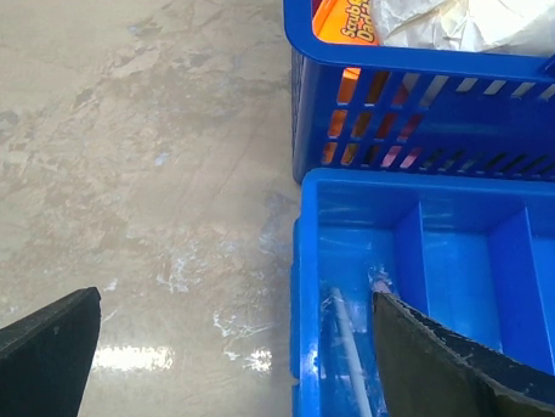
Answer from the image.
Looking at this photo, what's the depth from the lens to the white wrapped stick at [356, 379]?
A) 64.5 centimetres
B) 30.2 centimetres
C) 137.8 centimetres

B

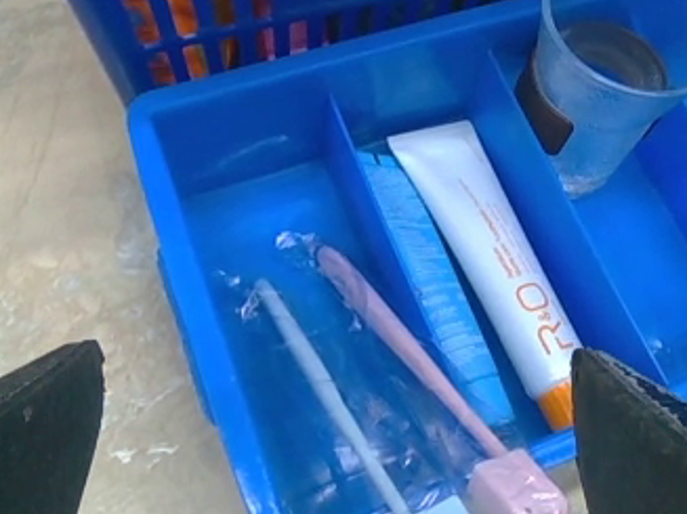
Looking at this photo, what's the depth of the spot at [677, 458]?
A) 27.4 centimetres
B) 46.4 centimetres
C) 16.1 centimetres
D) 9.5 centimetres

D

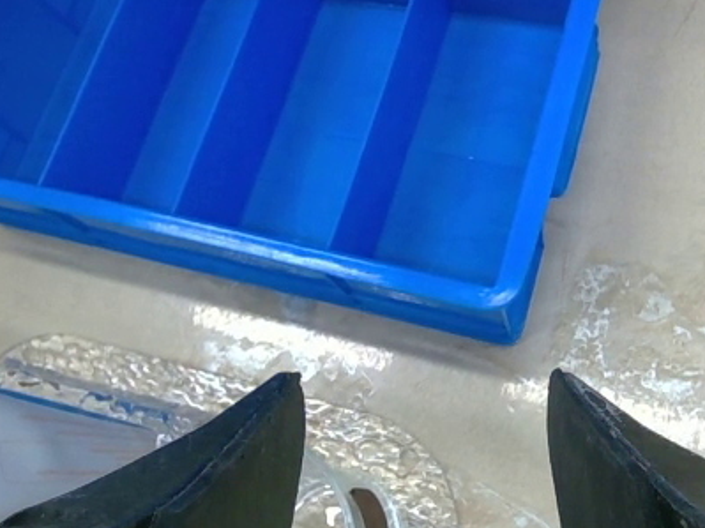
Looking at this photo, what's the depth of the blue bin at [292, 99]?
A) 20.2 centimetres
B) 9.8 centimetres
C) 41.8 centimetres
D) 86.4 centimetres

C

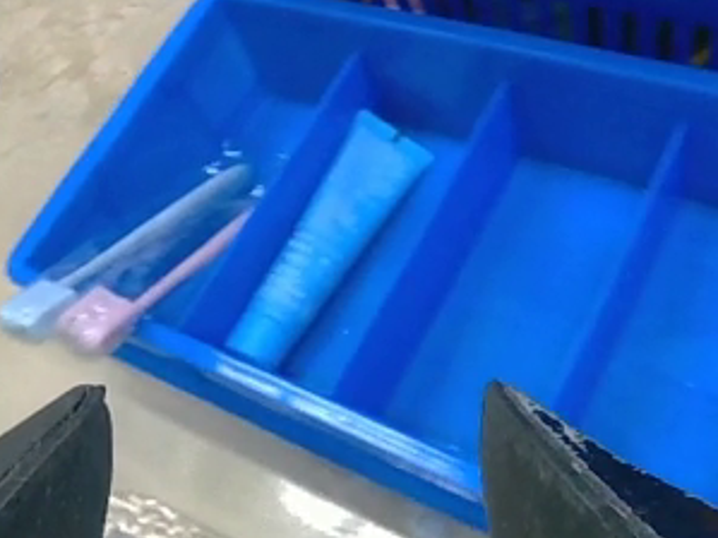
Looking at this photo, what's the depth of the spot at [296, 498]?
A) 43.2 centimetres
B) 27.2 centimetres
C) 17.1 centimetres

A

